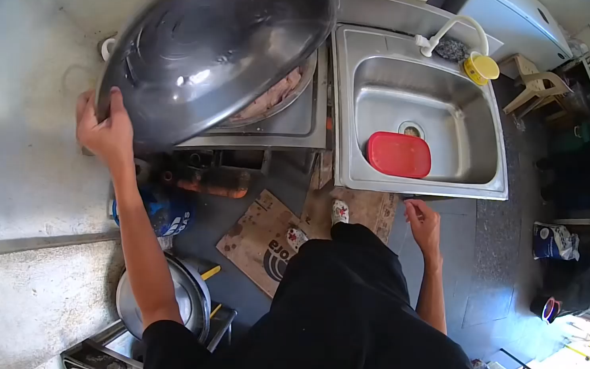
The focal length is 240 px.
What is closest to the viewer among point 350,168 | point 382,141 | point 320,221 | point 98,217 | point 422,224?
point 422,224

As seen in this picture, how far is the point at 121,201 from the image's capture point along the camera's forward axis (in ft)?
0.890

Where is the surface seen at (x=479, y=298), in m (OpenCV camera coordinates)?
(1.449, 0.847, 1.334)

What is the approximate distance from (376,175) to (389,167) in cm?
17.4

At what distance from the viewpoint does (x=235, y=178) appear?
133.9 centimetres

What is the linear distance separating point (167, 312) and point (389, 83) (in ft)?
3.046

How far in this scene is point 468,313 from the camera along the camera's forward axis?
1322 mm

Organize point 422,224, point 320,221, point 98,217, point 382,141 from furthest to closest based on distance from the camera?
1. point 320,221
2. point 98,217
3. point 382,141
4. point 422,224

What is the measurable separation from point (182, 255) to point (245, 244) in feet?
1.469

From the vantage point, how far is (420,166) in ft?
2.490

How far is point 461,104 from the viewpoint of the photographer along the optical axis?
30.08 inches

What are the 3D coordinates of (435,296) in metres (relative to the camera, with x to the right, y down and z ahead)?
(0.290, 0.223, 0.401)

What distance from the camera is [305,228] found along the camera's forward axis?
1.460 metres

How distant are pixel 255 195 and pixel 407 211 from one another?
108.8cm

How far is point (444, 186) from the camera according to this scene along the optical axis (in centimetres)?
63.9

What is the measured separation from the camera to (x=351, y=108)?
0.642 m

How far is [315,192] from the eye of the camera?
1.422 m

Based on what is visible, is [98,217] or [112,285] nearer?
[112,285]

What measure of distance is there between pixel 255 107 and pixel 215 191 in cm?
83.3

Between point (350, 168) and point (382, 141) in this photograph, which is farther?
point (382, 141)

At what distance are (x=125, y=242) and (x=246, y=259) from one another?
1.231 meters

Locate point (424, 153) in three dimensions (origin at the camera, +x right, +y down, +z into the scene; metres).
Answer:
(0.456, -0.119, 0.773)

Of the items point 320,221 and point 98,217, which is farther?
point 320,221
